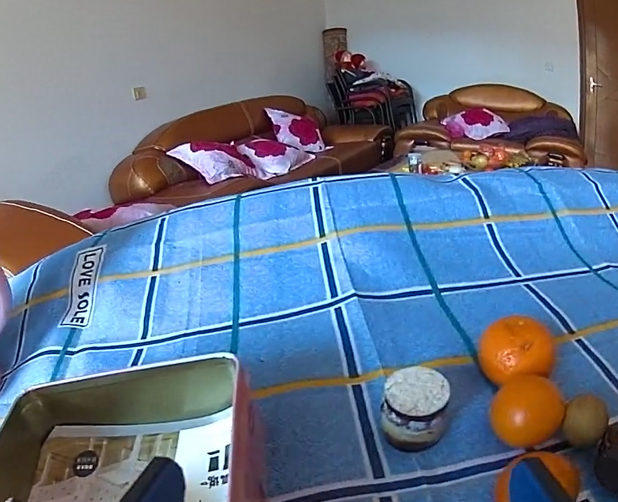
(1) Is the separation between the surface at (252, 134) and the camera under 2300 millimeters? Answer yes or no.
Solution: No.
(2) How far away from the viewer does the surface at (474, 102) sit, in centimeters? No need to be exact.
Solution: Roughly 341 centimeters.
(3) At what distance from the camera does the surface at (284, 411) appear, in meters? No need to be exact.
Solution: Roughly 0.22 meters.
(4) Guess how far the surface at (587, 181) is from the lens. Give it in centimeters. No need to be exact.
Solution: Roughly 39 centimeters.
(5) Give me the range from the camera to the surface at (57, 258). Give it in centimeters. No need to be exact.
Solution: Roughly 39 centimeters.
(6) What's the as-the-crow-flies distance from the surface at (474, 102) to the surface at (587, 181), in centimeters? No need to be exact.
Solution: Roughly 347 centimeters.
